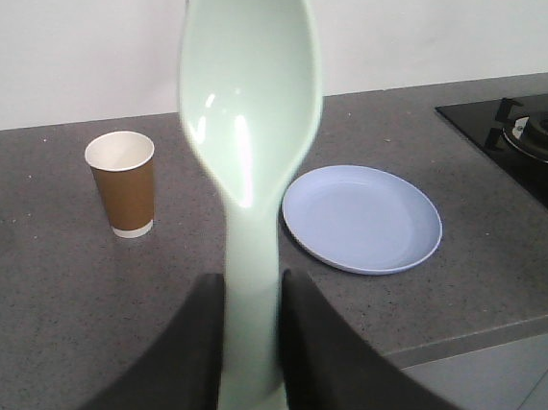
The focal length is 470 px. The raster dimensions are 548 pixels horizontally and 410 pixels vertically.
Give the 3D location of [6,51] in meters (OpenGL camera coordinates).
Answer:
(-0.447, 0.257, -0.772)

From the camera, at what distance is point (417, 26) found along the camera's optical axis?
3.170 feet

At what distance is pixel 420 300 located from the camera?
60.4 cm

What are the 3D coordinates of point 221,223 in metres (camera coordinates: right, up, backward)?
(-0.075, -0.026, -0.687)

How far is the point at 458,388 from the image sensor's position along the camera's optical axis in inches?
26.34

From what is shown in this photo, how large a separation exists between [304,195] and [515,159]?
38.8 centimetres

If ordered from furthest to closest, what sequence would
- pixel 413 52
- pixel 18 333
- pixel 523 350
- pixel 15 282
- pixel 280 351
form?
pixel 413 52
pixel 523 350
pixel 15 282
pixel 18 333
pixel 280 351

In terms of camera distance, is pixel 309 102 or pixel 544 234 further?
pixel 544 234

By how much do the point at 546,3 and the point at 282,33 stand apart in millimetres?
1118

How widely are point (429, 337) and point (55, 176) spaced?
1.960 feet

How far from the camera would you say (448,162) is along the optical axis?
833 millimetres

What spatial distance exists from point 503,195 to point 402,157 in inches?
6.51

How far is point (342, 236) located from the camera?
0.674m

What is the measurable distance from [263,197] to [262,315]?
2.8cm

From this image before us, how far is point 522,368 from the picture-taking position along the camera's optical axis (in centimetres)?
69.3

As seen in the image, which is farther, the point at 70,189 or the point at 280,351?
the point at 70,189

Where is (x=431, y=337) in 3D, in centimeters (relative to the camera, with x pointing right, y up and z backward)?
(18.0, -15.2, -56.7)

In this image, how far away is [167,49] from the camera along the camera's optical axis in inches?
33.43

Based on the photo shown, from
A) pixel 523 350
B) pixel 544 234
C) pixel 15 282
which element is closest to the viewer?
pixel 15 282

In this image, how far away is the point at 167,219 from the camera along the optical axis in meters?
0.692

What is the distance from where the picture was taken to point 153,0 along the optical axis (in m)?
0.789

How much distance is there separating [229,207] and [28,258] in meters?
0.596

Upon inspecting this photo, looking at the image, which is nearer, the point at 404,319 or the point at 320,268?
the point at 404,319
